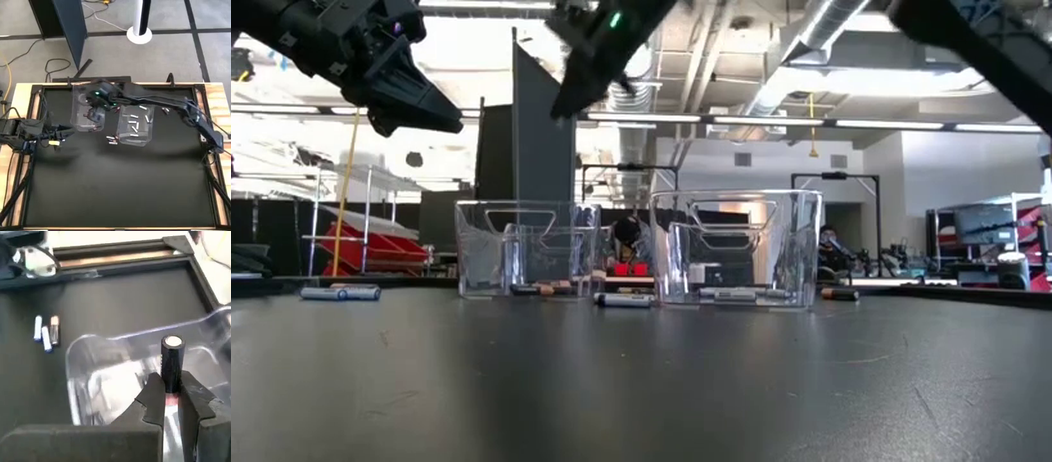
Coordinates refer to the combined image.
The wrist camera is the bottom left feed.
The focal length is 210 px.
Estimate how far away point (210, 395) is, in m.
0.08
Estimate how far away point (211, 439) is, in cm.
5.0
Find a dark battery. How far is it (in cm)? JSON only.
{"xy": [172, 362], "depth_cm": 9.1}
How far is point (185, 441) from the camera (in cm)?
7.2
